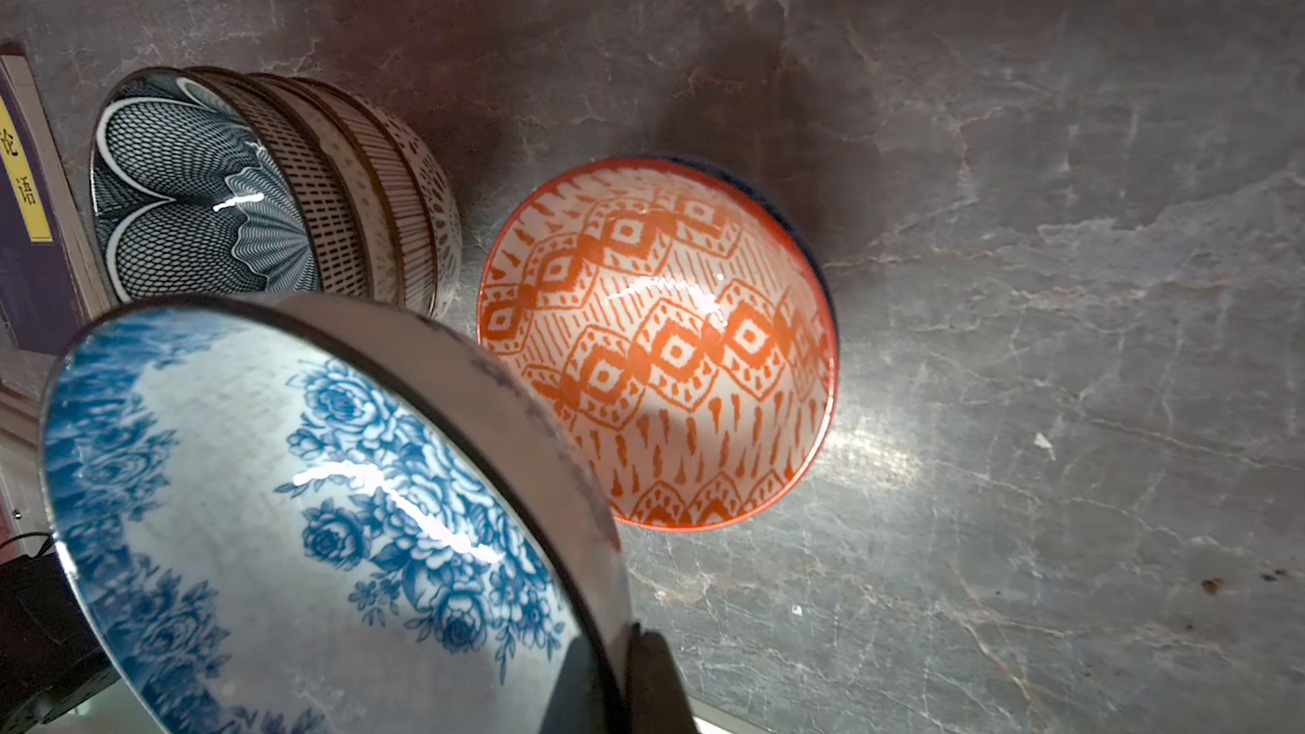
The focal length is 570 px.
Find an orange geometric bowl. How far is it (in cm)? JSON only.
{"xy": [662, 347], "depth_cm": 23.1}
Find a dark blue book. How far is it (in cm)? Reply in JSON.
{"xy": [8, 197], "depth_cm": 39.0}
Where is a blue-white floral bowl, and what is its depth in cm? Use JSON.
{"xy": [299, 548], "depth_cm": 13.9}
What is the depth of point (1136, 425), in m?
0.200
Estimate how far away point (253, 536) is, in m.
0.134
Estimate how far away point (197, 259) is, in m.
0.231
